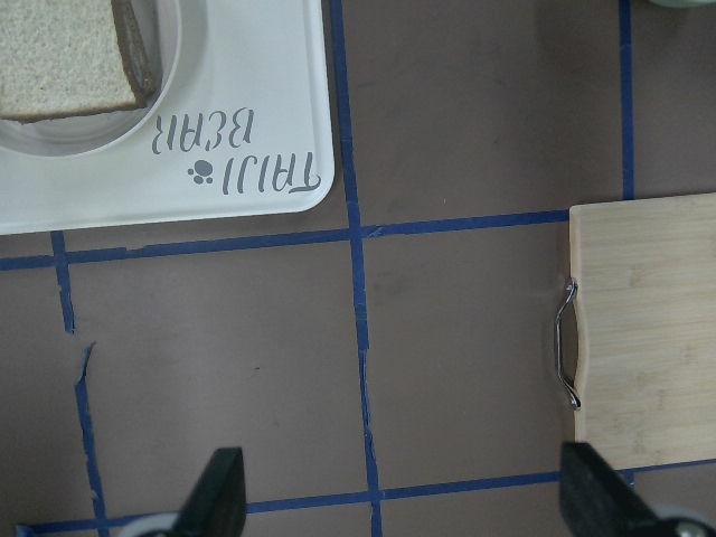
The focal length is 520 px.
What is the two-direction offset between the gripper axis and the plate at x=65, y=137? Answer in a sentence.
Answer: The in-plane displacement between the gripper axis and the plate at x=65, y=137 amounts to 0.248 meters left and 0.134 meters up.
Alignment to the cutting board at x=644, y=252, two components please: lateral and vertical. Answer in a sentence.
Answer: To face the cutting board at x=644, y=252 head-on, the hand should translate 0.228 meters right and 0.040 meters up.
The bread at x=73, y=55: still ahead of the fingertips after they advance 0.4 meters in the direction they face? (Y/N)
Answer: N.
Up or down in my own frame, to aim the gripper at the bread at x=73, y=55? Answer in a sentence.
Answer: To aim directly at the bread at x=73, y=55, the end effector must shift, in its own frame, up.
